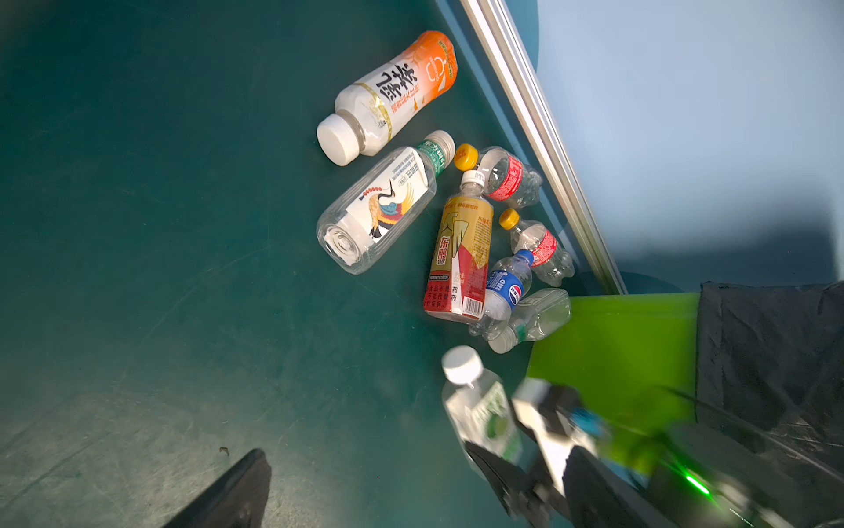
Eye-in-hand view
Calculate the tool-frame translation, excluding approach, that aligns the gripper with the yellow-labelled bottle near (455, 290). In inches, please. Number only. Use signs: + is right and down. +1.8, +2.9
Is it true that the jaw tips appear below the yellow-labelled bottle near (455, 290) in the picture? yes
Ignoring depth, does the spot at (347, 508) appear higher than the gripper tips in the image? no
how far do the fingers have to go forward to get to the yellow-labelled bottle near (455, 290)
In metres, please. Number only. 0.230
